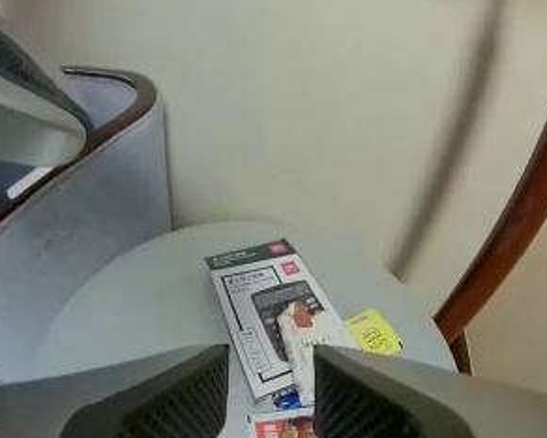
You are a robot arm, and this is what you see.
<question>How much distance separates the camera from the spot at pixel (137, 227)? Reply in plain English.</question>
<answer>0.576 m or so.</answer>
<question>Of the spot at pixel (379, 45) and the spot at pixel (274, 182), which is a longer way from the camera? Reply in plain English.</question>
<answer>The spot at pixel (274, 182) is more distant.</answer>
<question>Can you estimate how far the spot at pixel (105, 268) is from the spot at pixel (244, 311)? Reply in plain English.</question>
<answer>Roughly 0.216 m.</answer>
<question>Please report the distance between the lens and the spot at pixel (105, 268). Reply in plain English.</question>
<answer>It's roughly 0.363 m from the lens.</answer>
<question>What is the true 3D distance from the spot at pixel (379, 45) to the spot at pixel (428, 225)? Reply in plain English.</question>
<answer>Roughly 0.482 m in a straight line.</answer>
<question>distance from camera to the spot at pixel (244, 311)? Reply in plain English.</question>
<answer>0.301 m, roughly.</answer>
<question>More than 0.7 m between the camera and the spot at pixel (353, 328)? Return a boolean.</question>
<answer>False</answer>
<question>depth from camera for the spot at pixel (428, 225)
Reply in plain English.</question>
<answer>The spot at pixel (428, 225) sits about 0.722 m away.</answer>
